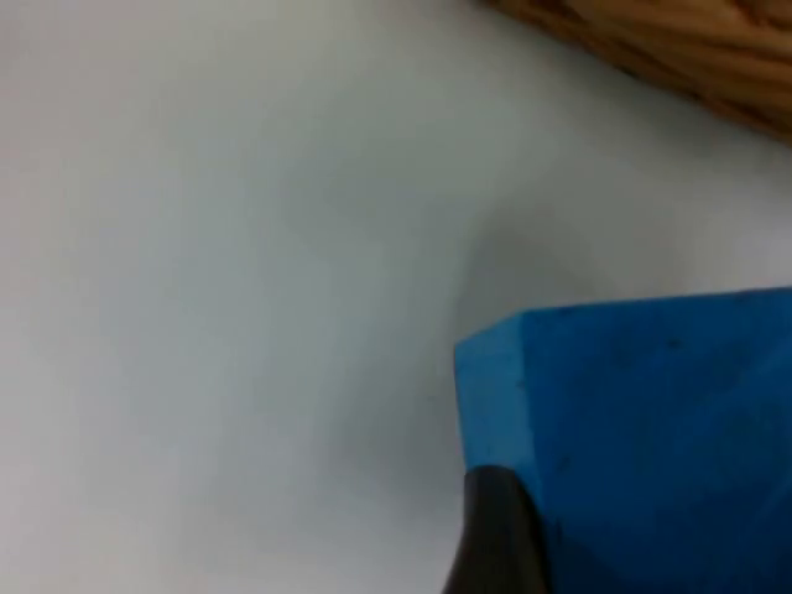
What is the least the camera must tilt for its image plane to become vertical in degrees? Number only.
82
